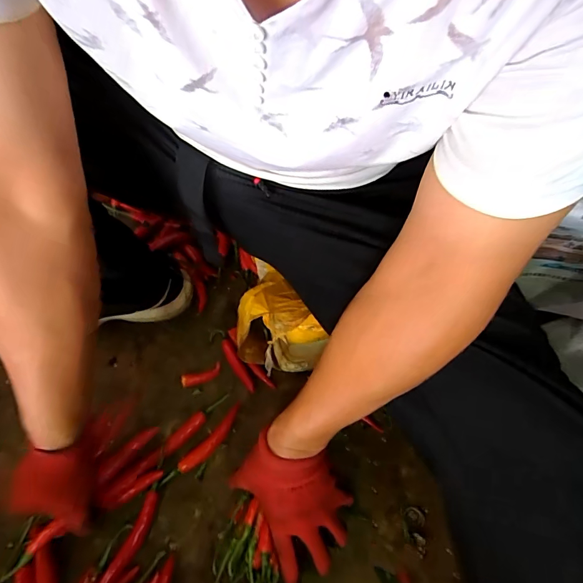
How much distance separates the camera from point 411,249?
28.6 cm

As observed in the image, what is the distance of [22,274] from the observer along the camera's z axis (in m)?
0.30

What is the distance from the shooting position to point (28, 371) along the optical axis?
0.33 m

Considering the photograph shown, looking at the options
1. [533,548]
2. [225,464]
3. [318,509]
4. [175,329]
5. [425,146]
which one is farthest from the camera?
[175,329]

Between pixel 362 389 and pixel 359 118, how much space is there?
0.21 metres

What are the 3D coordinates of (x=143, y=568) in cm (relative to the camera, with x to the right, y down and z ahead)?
(-16.7, 31.4, 45.3)

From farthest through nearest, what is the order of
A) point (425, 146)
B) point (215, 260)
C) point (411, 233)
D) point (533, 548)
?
1. point (215, 260)
2. point (533, 548)
3. point (411, 233)
4. point (425, 146)

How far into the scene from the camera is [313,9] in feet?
0.61

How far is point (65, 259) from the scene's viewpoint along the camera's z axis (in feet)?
1.03

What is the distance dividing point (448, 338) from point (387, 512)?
0.30 meters

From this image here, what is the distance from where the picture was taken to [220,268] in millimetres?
663

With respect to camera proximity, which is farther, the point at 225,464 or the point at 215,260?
the point at 215,260

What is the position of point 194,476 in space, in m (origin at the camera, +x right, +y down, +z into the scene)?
(-0.123, 0.234, 0.505)

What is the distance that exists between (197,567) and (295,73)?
0.51 metres

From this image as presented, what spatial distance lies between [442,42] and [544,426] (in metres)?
0.33

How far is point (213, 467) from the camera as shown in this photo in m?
0.51

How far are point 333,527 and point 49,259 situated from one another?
1.227 feet

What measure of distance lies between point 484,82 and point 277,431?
0.34m

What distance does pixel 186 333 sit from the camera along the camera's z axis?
23.70 inches

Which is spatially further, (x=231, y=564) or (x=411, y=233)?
(x=231, y=564)

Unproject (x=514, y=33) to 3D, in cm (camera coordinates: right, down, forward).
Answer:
(10.1, -11.7, 18.1)

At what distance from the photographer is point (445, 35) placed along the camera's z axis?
192mm

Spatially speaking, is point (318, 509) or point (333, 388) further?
point (318, 509)
